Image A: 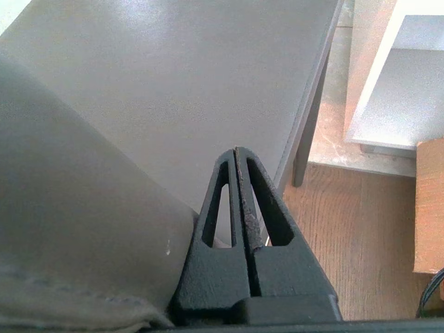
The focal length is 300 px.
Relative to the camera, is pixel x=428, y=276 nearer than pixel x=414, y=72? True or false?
True

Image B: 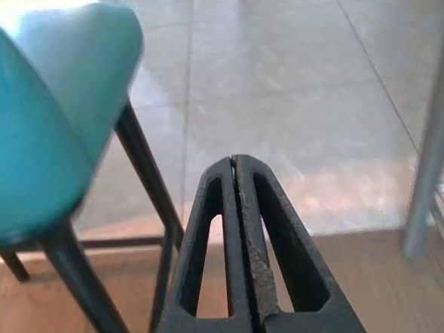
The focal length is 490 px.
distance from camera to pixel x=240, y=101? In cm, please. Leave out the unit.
150.1

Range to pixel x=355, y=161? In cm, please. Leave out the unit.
124.4

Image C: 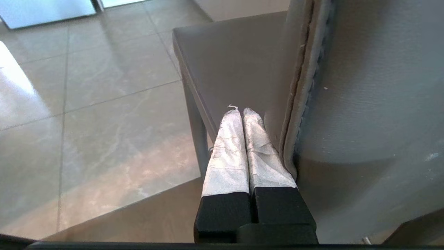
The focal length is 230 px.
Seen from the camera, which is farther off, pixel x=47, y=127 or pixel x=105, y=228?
pixel x=47, y=127

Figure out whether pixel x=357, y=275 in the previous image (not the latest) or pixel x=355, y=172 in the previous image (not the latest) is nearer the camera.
pixel x=357, y=275 in the previous image (not the latest)

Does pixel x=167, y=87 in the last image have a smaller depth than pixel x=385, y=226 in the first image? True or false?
False

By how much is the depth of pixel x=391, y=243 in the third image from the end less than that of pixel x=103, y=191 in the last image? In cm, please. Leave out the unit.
14.7

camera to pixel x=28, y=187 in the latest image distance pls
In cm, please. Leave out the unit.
82.4

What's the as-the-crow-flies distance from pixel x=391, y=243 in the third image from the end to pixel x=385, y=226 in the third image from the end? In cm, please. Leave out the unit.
3.6

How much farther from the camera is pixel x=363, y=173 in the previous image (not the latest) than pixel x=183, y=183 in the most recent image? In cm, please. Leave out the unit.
35.8

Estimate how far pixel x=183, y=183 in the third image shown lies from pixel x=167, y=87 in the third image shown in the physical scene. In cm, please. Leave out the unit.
59.1

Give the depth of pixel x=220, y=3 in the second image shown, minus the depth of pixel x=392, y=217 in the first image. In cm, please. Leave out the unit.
133.8

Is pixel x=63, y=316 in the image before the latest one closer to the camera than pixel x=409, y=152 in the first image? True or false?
False

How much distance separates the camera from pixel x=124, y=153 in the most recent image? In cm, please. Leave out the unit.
93.4

